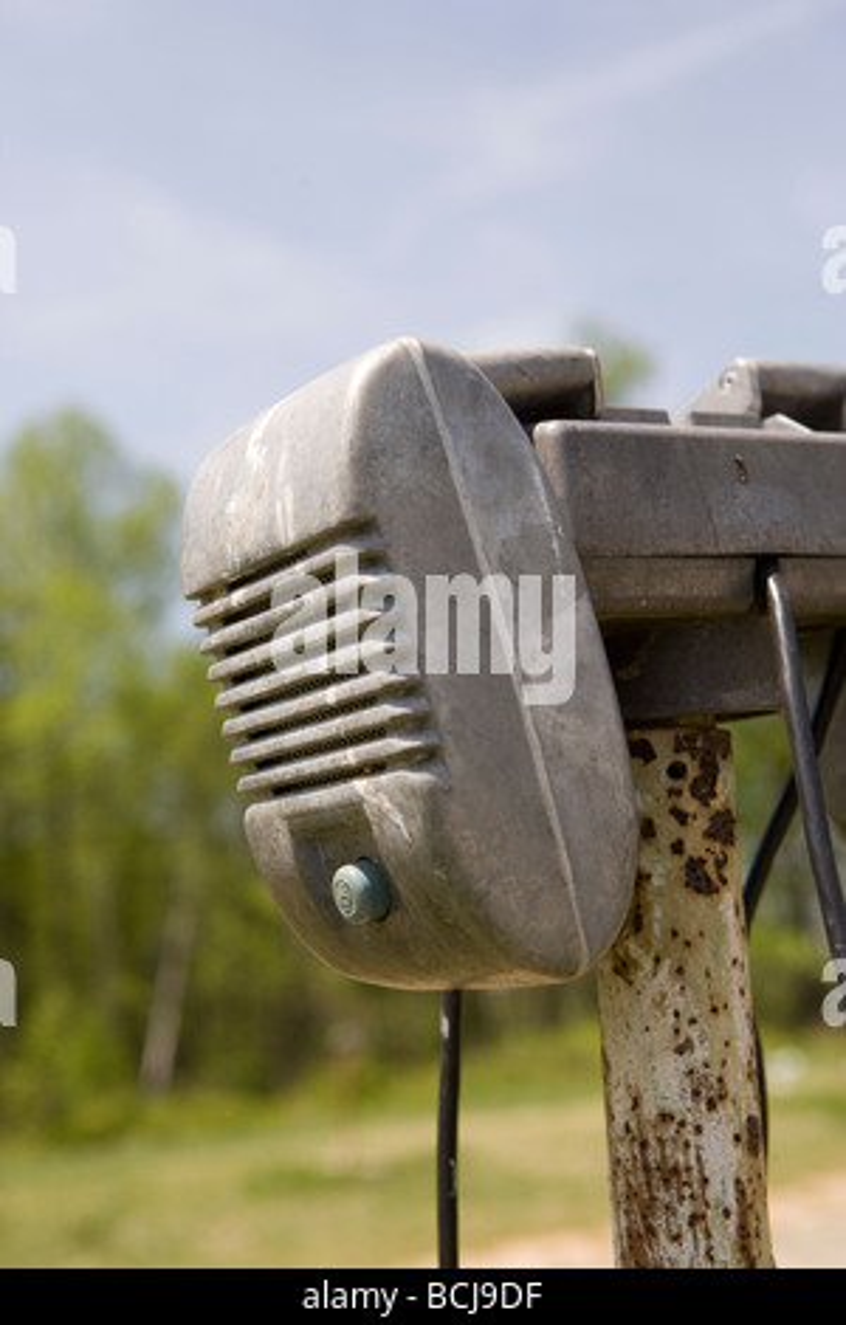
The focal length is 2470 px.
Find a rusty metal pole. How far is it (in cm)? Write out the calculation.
Location: (683, 1024)
Edge pixels: (678, 731), (689, 1267)
Span in pixels = √((689 − 678)² + (1267 − 731)²) = 536 px
Real span ≈ 16.3 cm
Depth = focal length × real span / span in pixels = 2470 × 16.3 / 536 = 75.1 cm
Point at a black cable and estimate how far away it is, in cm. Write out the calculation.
Location: (449, 1129)
Edge pixels: (446, 1267), (452, 990)
Span in pixels = √((452 − 446)² + (1267 − 990)²) = 277 px
Real span ≈ 9.1 cm
Depth = focal length × real span / span in pixels = 2470 × 9.1 / 277 = 81.1 cm
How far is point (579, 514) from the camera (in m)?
0.734
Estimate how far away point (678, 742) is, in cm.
77.3
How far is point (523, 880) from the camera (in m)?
0.694
